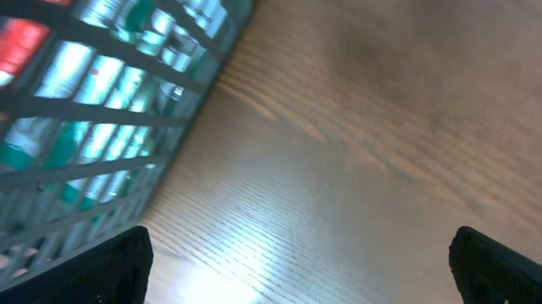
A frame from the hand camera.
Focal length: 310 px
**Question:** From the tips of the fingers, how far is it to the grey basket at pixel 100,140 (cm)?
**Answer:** 15.4 centimeters.

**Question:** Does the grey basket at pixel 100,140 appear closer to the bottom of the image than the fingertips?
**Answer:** No.

